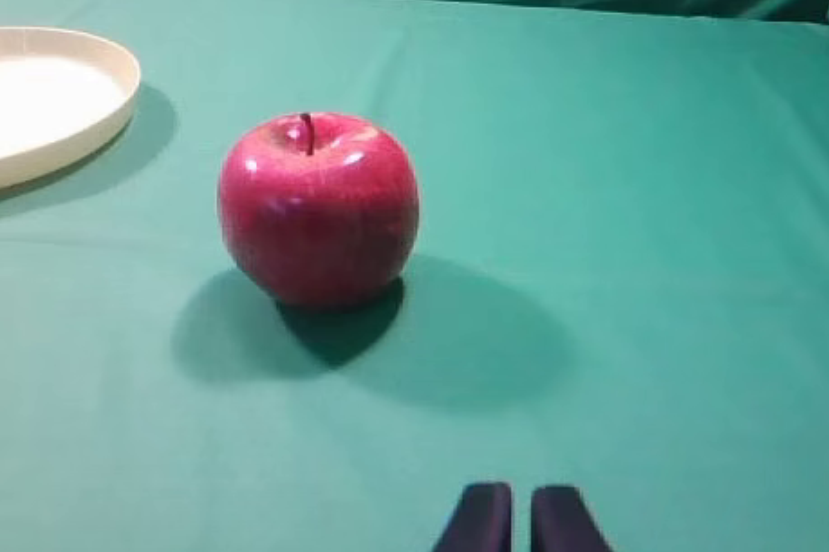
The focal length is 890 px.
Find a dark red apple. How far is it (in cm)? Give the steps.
Location: (318, 186)
Edge pixels: (219, 209), (418, 209)
Span in pixels = 418 - 219 = 199 px
Real span ≈ 7.6 cm
Depth = focal length · real span / span in pixels = 890 · 7.6 / 199 = 34.0 cm
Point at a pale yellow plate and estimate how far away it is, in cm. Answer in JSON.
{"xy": [33, 98], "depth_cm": 51.0}
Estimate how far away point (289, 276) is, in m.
0.343
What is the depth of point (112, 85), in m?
0.518
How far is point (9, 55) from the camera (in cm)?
54.5
